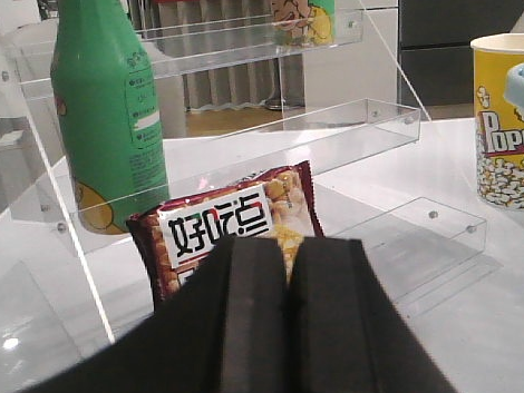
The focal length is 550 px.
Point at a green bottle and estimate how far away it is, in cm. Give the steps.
Pixel: (103, 76)
Edge pixels: (52, 82), (150, 64)
Span in pixels = sqrt((150 - 52)^2 + (82 - 64)^2) = 100 px
Actual span: about 6.2 cm
Distance from the camera = focal length * actual span / span in pixels = 550 * 6.2 / 100 = 34.1 cm
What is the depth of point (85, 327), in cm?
44.6
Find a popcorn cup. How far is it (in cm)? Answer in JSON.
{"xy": [504, 127], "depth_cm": 57.1}
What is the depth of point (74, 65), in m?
0.345
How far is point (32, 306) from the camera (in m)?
0.481
